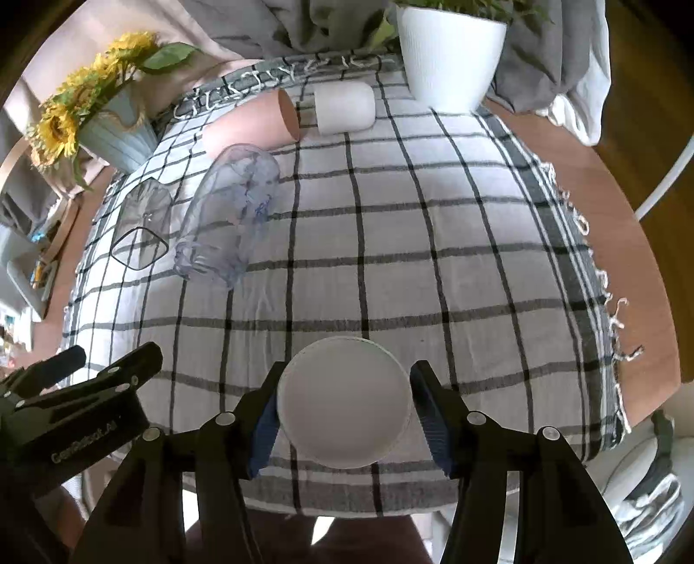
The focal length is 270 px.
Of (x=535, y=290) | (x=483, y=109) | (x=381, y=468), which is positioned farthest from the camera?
(x=483, y=109)

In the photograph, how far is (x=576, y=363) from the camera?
161mm

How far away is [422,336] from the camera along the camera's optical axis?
0.189 metres

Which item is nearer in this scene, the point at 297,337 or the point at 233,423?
the point at 233,423

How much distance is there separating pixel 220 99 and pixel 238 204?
0.394 meters

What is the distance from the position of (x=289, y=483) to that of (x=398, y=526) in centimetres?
8.8

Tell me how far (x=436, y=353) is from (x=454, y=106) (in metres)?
0.326

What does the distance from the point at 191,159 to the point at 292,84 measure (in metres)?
0.219

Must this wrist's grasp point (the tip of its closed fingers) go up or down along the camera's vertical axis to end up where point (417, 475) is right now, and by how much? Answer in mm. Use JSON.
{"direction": "down", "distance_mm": 87}

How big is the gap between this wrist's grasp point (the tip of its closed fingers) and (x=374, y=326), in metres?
0.070

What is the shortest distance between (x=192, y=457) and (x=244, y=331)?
0.151 meters

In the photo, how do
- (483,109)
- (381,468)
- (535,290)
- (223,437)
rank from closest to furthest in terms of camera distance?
(223,437) < (381,468) < (535,290) < (483,109)

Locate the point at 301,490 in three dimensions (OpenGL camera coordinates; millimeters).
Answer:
(-36, -141, -157)

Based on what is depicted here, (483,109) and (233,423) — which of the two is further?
(483,109)

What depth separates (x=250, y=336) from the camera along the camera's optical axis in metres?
0.203

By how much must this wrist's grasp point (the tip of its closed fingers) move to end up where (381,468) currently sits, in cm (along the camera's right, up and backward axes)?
(2.0, -8.1, -2.9)

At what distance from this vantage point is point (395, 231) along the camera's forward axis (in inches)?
8.76

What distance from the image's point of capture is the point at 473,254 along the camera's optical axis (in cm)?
20.6

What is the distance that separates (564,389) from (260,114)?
0.390 metres

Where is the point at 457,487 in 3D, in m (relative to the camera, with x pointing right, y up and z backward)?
(0.076, -0.135, -0.144)

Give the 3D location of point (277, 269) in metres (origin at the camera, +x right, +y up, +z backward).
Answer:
(-0.062, 0.024, -0.222)

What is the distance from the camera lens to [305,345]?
0.644ft

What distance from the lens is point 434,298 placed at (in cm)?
19.7

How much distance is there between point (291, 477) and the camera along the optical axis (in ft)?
0.528

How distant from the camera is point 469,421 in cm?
7.3

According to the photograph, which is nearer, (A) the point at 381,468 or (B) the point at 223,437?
(B) the point at 223,437

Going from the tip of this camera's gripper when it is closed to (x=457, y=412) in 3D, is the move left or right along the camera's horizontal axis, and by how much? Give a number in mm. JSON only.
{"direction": "right", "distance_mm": 35}
